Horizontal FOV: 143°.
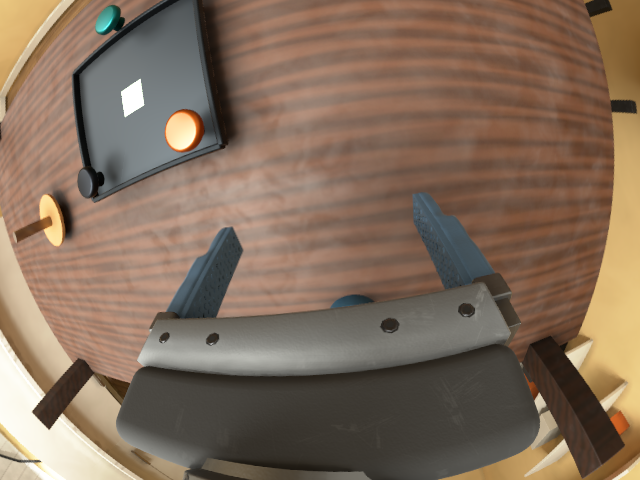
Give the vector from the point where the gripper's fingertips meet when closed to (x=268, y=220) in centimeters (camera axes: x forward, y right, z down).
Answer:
(9.9, -5.2, -1.0)

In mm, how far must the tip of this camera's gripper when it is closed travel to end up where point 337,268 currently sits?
120

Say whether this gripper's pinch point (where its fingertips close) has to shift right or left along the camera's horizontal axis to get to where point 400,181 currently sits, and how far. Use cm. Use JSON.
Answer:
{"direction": "right", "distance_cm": 7.4}

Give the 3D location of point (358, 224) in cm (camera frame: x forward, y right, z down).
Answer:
(24.7, 3.7, -1.5)

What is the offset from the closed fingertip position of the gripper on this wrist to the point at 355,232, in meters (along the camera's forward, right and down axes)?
(0.096, 0.034, 0.003)

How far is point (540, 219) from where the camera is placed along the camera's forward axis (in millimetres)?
224

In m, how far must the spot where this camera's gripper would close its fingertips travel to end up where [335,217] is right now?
0.094

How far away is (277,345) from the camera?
0.205 feet

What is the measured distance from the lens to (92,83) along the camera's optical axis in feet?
0.602

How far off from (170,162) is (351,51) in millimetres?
195

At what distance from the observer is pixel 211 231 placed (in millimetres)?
263

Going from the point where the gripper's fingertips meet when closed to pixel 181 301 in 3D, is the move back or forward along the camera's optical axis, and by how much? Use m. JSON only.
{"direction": "back", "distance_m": 0.050}

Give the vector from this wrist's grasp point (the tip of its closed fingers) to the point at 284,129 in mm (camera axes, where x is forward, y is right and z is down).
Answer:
(65, -34, -91)

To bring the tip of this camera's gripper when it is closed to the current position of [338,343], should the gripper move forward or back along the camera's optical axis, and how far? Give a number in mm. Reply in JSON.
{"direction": "back", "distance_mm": 95}

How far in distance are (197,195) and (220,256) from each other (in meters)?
0.146

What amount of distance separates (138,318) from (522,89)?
60.0cm

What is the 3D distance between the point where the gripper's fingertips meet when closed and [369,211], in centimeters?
10.0

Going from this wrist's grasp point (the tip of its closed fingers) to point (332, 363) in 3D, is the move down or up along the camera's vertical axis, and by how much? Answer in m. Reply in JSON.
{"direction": "down", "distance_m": 0.039}

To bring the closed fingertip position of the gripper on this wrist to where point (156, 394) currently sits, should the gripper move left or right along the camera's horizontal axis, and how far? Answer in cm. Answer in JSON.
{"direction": "left", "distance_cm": 4.6}

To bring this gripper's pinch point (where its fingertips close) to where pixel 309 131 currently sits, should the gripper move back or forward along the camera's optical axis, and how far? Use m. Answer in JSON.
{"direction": "forward", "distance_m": 0.065}
